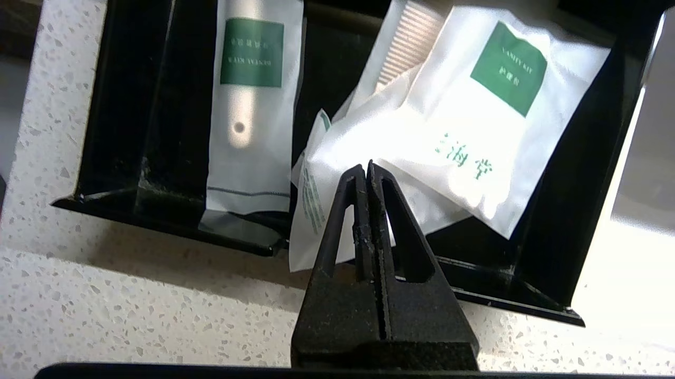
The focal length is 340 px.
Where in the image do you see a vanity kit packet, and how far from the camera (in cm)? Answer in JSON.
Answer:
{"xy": [474, 115], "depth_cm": 14.3}

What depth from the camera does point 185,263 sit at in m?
0.18

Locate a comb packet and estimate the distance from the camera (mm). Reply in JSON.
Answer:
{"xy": [408, 42], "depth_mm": 148}

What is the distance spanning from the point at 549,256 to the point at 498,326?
5.9cm

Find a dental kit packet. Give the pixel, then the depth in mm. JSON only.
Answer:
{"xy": [250, 105], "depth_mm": 154}

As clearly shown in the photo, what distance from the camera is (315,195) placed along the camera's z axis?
14.1cm

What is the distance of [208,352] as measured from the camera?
0.18 meters

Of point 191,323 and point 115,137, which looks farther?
point 191,323

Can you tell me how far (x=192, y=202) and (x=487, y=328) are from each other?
17.3 centimetres

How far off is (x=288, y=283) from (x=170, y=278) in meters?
0.06

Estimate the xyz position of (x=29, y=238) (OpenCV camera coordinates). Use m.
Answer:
(-0.159, 0.022, 0.175)

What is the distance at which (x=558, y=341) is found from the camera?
0.641 feet

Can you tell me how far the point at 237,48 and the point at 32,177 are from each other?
0.417 ft

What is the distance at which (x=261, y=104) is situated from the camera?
15.4 centimetres

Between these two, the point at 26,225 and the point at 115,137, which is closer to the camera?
the point at 115,137

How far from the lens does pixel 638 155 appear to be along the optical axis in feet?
0.62

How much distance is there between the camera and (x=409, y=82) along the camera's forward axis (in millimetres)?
147

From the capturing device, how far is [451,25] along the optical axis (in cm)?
13.9

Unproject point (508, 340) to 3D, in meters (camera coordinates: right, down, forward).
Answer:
(0.096, 0.083, 0.194)
